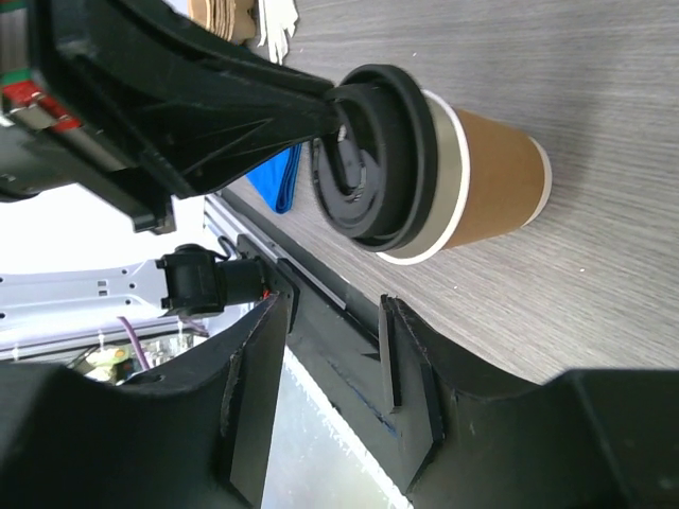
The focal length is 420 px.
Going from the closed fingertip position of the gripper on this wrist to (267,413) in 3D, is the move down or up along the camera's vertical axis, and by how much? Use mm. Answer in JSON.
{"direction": "down", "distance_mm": 26}

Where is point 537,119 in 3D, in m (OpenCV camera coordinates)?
(0.116, -0.079, 0.243)

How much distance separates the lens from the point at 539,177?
22.8 centimetres

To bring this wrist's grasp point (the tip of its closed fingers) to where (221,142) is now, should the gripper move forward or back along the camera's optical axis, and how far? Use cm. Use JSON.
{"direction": "forward", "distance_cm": 2.9}

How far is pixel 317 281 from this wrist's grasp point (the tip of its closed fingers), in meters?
0.338

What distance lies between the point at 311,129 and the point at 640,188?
0.163 meters

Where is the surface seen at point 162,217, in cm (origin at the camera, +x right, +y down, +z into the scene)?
(-7.8, -1.6, 18.1)

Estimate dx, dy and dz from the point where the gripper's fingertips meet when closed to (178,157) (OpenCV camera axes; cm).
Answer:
(-6.4, -5.8, 2.1)

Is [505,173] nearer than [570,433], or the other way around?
[570,433]

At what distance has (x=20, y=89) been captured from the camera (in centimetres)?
10.6

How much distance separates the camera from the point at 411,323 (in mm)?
111

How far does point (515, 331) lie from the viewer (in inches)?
10.49

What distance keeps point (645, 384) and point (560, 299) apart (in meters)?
0.231

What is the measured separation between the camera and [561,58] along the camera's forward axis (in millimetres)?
228

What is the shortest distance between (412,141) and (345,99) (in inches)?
1.49

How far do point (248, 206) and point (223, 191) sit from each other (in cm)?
12.6

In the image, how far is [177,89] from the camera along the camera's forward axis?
0.454ft

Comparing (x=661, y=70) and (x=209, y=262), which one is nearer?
(x=661, y=70)

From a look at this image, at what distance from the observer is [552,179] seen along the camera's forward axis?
23.9 cm

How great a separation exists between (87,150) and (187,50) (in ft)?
0.168

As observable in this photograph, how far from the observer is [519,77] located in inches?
9.84

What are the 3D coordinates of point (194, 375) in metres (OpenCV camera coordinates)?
(-0.026, 0.022, 0.074)

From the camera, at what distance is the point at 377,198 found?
17.6 centimetres

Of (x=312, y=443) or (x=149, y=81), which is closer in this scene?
(x=149, y=81)

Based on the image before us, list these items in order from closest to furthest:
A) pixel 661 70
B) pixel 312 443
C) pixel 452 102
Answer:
pixel 661 70, pixel 452 102, pixel 312 443

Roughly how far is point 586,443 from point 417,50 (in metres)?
0.335

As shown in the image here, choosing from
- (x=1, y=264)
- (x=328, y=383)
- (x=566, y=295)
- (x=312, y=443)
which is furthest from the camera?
(x=1, y=264)
